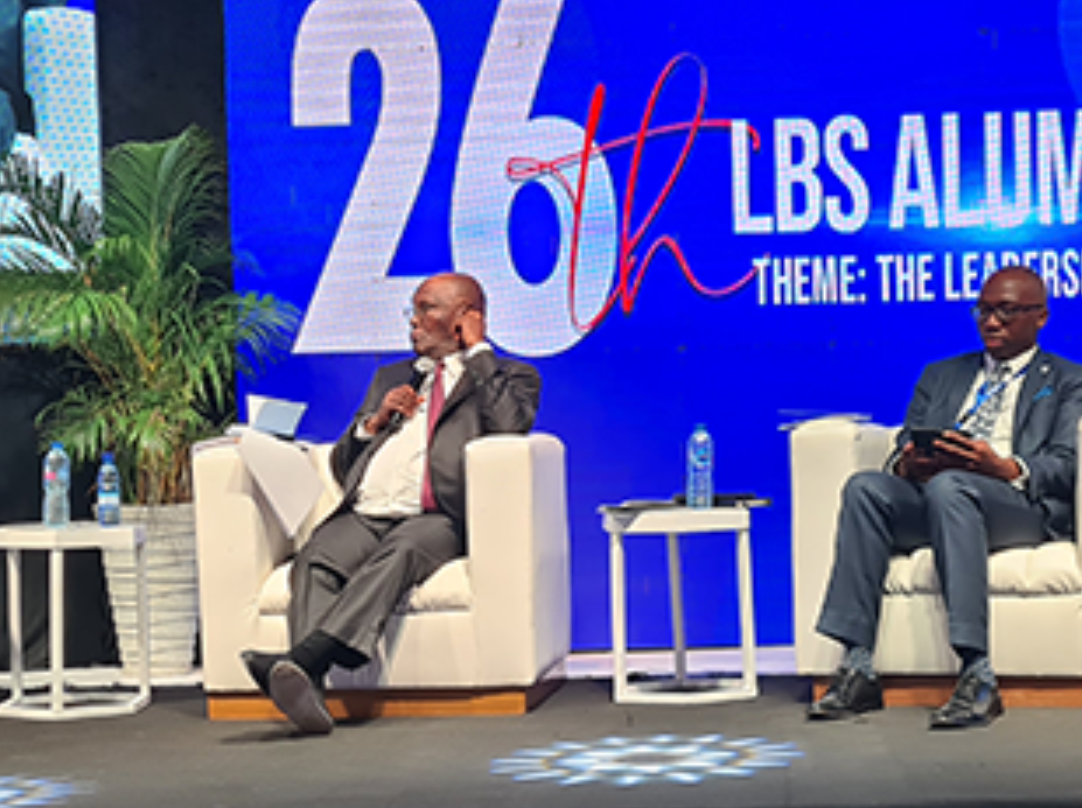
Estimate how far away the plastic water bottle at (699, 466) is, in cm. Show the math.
Endpoints: (699, 423), (699, 508)
True size: about 22.9 cm
Apparent size = 508 - 423 = 85 px
Focal length: about 1770 px
Depth = focal length * true size / apparent size = 1770 * 22.9 / 85 = 476.9 cm
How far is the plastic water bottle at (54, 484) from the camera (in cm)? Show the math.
Endpoints: (56, 442), (55, 527)
True size: about 24.3 cm
Apparent size = sqrt((56 - 55)^2 + (527 - 442)^2) = 85 px
Depth = focal length * true size / apparent size = 1770 * 24.3 / 85 = 506.0 cm
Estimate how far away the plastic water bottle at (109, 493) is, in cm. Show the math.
Endpoints: (108, 451), (107, 526)
True size: about 21.4 cm
Apparent size = sqrt((108 - 107)^2 + (526 - 451)^2) = 75 px
Depth = focal length * true size / apparent size = 1770 * 21.4 / 75 = 505.0 cm
